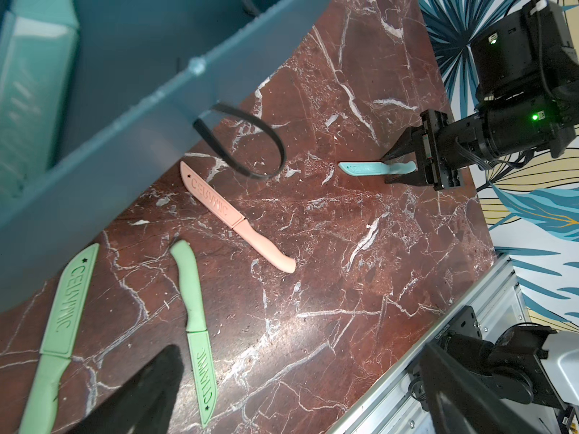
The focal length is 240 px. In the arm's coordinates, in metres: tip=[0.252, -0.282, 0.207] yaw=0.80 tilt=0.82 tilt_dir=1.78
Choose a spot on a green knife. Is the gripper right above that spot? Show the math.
Green knife: pixel (74, 281)
Going straight down, the gripper lands at: (207, 298)
Error right in the image ≈ -0.109 m
Error up in the image ≈ 0.020 m
Image right, in the arm's axes = (cos(yaw), sin(yaw)) = (cos(0.80), sin(0.80)) = (0.697, 0.717)
Image up, in the arm's axes = (-sin(yaw), cos(yaw)) = (-0.717, 0.697)
Move = error right × image right + error up × image up = -0.109 × (0.697, 0.717) + 0.020 × (-0.717, 0.697) = (-0.090, -0.064) m
New position = tip + move = (0.252, -0.282) + (-0.090, -0.064) = (0.162, -0.346) m
Length of the move = √((-0.090)² + (-0.064)²) = 0.110 m
Lined up (within 0.02 m)? 0.110 ≥ 0.02, so no
